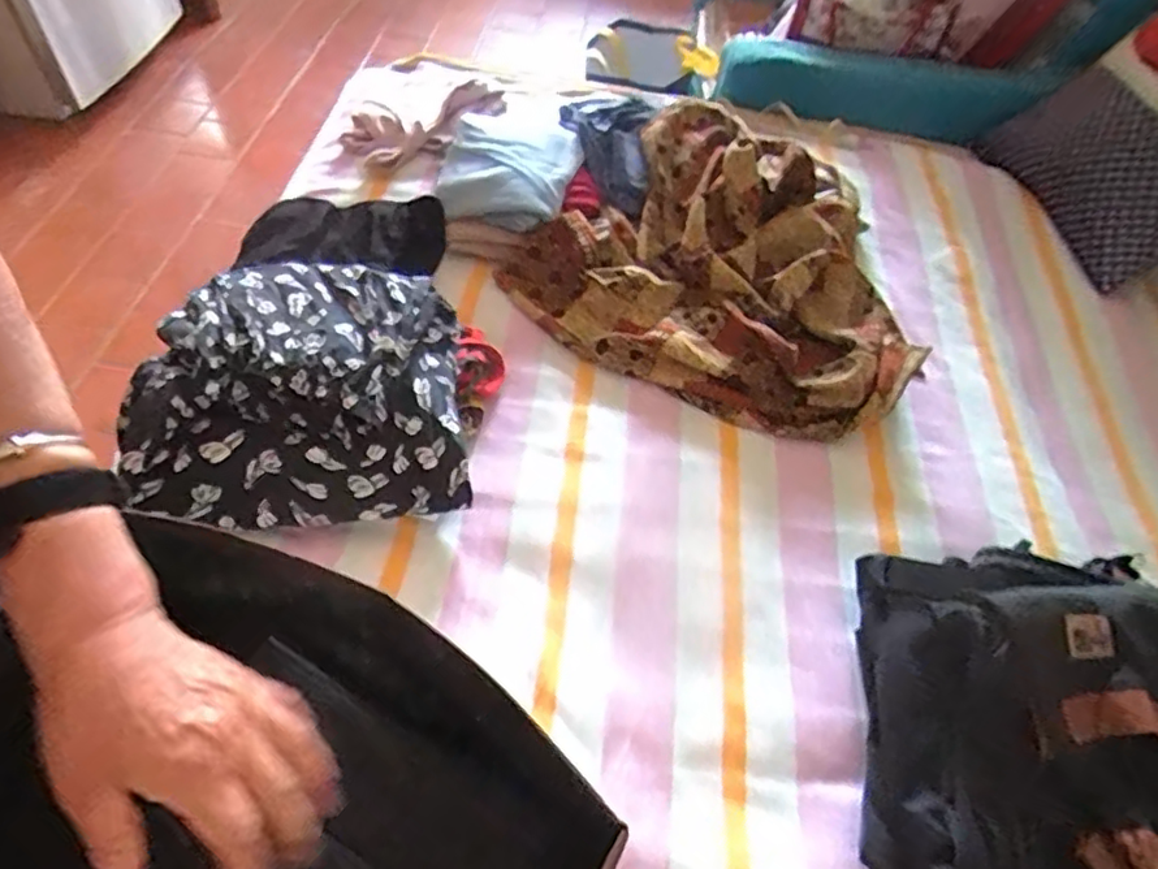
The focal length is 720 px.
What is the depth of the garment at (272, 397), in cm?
70.9
